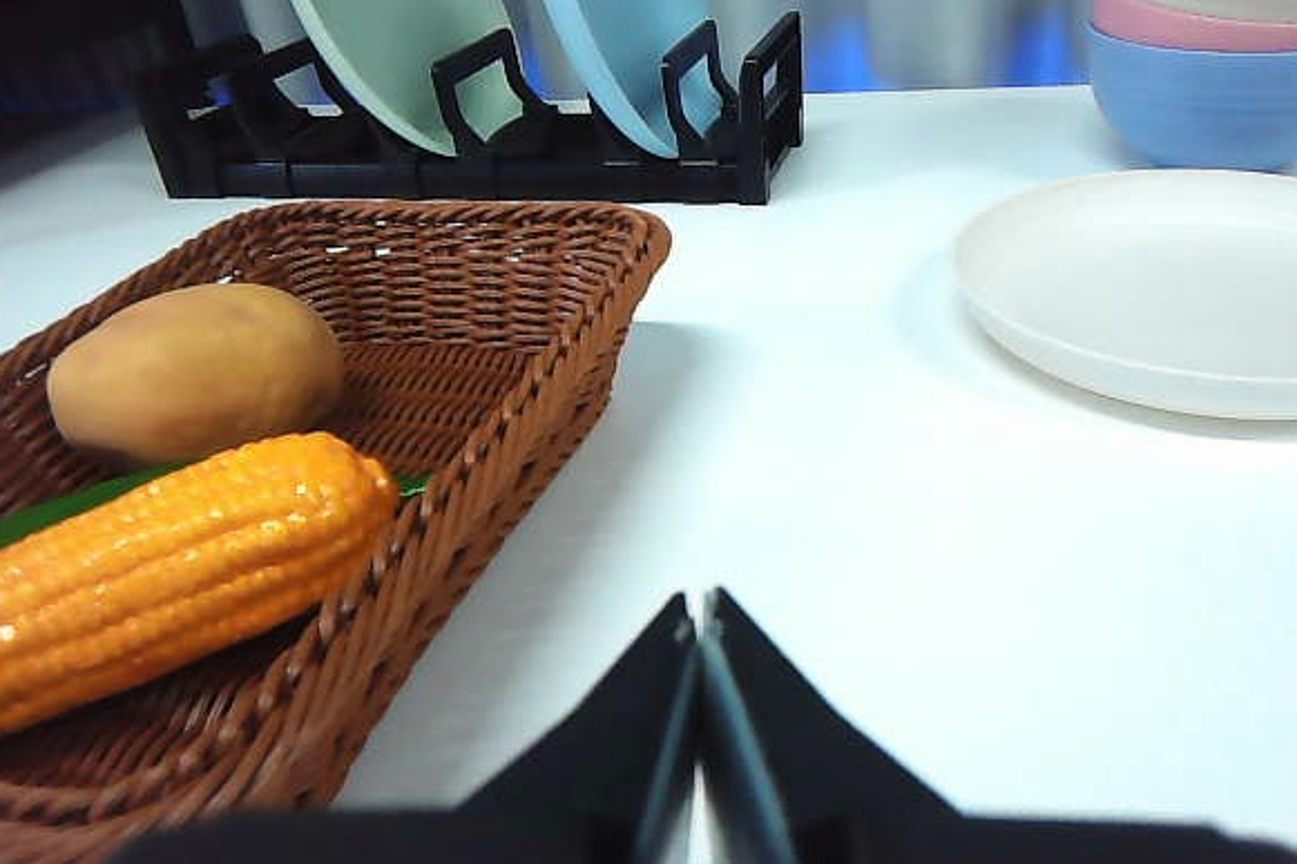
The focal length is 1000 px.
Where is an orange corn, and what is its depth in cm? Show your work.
Location: (239, 539)
Opposite edges: (132, 492), (201, 654)
Size in the image = √((201 − 132)² + (654 − 492)²) = 176 px
Physical size ≈ 4.3 cm
Depth = focal length × physical size / size in the image = 1000 × 4.3 / 176 = 24.4 cm
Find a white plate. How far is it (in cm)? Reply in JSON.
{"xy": [1226, 293], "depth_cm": 41.1}
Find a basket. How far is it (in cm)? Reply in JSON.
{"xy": [476, 315], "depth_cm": 40.4}
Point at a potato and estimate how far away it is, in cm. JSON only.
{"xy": [204, 369], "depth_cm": 30.2}
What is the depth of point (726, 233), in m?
0.528
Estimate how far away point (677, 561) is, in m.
0.307
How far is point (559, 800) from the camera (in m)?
0.079
